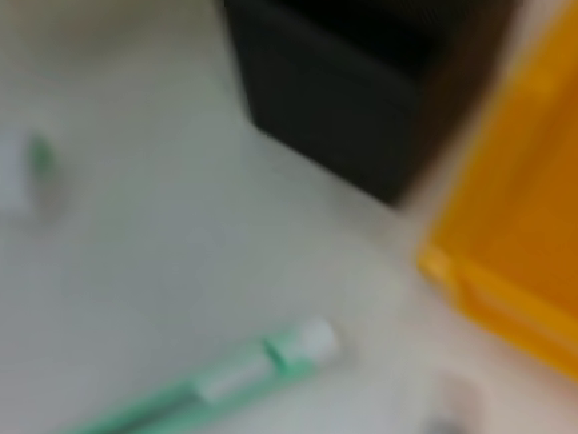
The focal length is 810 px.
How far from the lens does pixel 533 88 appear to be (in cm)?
22.5

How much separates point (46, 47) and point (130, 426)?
0.17 meters

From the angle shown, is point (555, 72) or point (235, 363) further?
point (235, 363)

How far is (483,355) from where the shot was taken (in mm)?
292

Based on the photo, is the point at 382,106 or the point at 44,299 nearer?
the point at 382,106

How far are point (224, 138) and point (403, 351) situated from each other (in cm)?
11.2

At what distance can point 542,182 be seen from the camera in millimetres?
311

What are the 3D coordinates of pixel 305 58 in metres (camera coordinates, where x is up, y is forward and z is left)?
(0.047, 0.243, -0.005)

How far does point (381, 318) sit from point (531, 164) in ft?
0.27

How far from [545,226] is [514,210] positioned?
0.01 metres

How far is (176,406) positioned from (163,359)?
0.063 ft

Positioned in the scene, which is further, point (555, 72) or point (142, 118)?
point (142, 118)

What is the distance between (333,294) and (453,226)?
7.7 centimetres

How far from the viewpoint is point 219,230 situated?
31.7 cm

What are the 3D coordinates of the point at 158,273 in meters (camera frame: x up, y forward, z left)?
(-0.022, 0.313, 0.051)

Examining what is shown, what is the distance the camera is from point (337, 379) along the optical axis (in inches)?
11.55

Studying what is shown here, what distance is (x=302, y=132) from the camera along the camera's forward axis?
0.30 m

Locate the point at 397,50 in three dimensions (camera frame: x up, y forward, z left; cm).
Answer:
(6.7, 32.8, -4.3)

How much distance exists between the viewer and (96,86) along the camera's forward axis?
0.34 meters

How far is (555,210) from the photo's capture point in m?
0.31

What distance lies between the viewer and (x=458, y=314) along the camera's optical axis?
298mm
